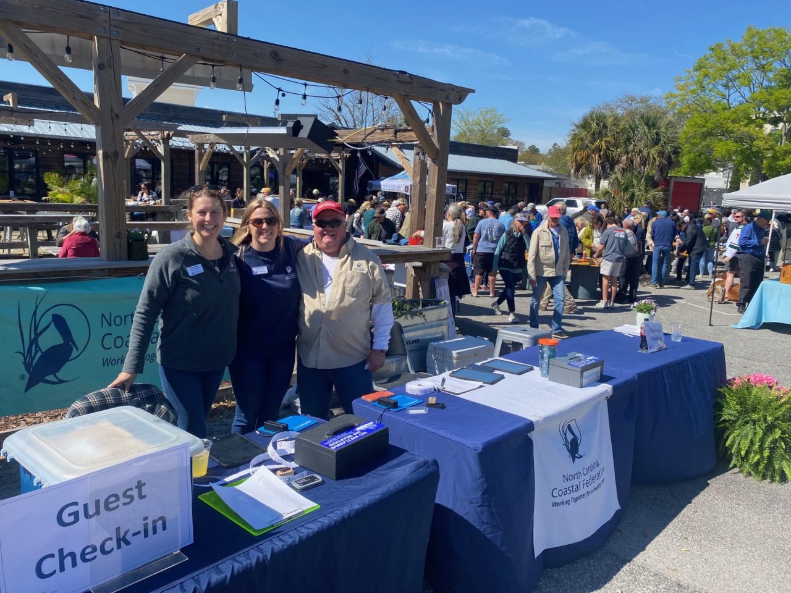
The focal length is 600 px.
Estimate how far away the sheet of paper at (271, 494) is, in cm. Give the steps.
Endpoints: (256, 470), (311, 511)
True size ≈ 23.0 cm
Size in the image = √((311 − 256)² + (511 − 470)²) = 69 px
Depth = focal length × true size ÷ size in the image = 600 × 23.0 ÷ 69 = 200.0 cm
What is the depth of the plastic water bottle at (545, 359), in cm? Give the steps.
Endpoints: (547, 337), (547, 377)
True size ≈ 22.6 cm
Size in the image = 377 − 337 = 40 px
Depth = focal length × true size ÷ size in the image = 600 × 22.6 ÷ 40 = 339.0 cm
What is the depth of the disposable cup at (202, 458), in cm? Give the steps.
Endpoints: (204, 438), (196, 478)
True size ≈ 13.7 cm
Size in the image = √((204 − 196)² + (478 − 438)²) = 41 px
Depth = focal length × true size ÷ size in the image = 600 × 13.7 ÷ 41 = 200.5 cm
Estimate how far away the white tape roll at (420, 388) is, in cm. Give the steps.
Endpoints: (405, 387), (435, 387)
True size ≈ 15.4 cm
Size in the image = 435 − 405 = 30 px
Depth = focal length × true size ÷ size in the image = 600 × 15.4 ÷ 30 = 308.0 cm
